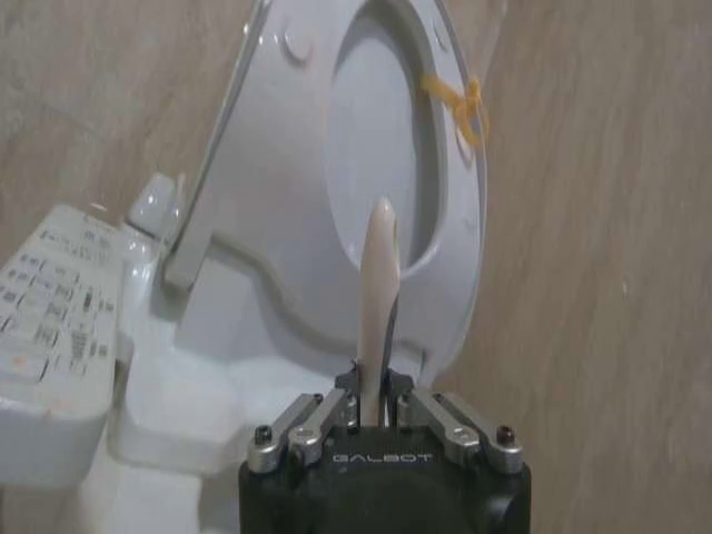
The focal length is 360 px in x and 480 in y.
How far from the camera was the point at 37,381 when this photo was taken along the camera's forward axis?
0.164m

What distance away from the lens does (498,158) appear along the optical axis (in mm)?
896

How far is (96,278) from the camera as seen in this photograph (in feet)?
0.922

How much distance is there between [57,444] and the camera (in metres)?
0.156

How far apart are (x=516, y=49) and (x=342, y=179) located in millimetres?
761

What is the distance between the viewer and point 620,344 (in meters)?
0.602

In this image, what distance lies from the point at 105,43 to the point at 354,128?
382mm

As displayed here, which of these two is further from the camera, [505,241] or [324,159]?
[505,241]

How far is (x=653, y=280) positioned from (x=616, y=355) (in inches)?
4.32

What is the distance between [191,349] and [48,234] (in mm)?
136

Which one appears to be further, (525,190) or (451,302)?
(525,190)

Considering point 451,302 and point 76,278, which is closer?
point 76,278

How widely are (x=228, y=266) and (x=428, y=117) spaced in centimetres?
32.4

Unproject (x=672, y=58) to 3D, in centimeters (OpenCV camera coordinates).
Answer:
(58.6, -30.0, 67.5)

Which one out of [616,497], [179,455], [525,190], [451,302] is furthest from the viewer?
[525,190]

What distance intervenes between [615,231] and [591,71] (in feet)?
0.992

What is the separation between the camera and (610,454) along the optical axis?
570mm

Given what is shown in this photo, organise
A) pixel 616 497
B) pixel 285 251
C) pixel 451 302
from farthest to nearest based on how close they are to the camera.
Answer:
pixel 616 497 → pixel 451 302 → pixel 285 251

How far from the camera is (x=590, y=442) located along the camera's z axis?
0.593 meters

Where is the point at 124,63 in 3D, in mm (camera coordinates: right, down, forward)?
(-349, -231, 533)

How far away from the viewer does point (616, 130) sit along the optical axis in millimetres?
707

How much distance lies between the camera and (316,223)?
1.187 feet

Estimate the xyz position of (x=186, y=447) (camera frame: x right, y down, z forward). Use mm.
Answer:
(-145, 110, 301)
